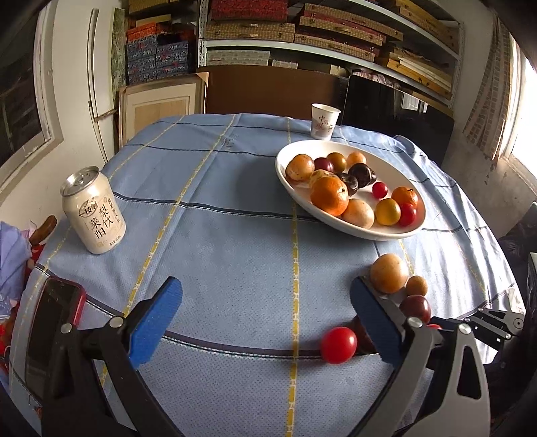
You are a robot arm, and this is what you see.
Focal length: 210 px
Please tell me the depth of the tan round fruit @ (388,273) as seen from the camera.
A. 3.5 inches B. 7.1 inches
B
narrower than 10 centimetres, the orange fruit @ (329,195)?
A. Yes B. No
A
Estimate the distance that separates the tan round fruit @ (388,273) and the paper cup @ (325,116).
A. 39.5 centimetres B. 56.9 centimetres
A
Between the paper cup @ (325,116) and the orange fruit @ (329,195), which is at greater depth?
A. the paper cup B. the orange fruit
A
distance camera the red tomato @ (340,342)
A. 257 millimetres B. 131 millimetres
B
